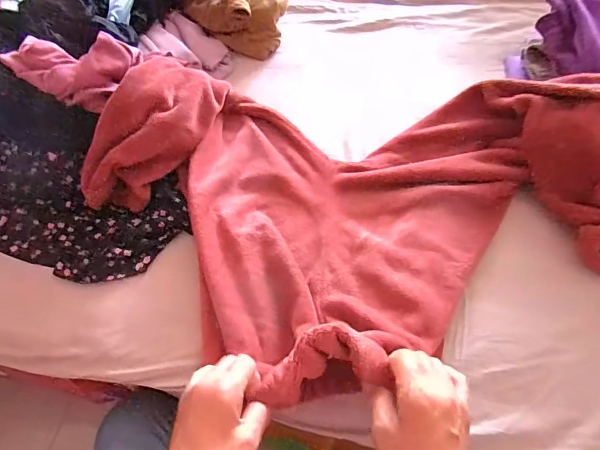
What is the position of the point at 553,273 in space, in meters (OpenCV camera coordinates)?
(0.305, 0.058, 0.534)

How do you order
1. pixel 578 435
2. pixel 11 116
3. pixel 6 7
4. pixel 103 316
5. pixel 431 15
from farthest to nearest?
pixel 431 15, pixel 6 7, pixel 11 116, pixel 103 316, pixel 578 435

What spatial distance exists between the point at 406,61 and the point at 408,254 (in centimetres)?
46.8

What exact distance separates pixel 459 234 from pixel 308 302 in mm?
208

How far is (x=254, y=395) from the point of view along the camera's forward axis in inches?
15.82

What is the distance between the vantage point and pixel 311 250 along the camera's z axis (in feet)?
1.817

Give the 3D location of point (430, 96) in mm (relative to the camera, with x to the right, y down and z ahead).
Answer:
(227, -227, 742)

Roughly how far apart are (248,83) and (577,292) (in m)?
0.591

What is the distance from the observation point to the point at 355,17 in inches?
34.91

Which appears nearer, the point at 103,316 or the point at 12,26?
the point at 103,316

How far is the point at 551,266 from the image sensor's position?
537 mm

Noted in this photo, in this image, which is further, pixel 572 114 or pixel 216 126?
pixel 216 126

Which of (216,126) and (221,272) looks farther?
(216,126)

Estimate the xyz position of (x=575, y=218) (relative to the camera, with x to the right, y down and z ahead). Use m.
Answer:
(0.332, -0.009, 0.537)

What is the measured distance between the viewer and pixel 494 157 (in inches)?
23.44

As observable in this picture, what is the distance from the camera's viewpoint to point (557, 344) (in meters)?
0.496

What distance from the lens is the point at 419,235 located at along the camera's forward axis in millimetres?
538

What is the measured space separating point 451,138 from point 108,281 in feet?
1.740

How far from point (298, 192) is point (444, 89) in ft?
1.175

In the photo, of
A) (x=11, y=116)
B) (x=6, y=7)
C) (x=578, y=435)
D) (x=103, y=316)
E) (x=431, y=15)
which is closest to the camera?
(x=578, y=435)

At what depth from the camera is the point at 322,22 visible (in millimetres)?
883

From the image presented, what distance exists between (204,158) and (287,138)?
0.139 metres

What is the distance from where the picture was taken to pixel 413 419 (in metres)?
0.347
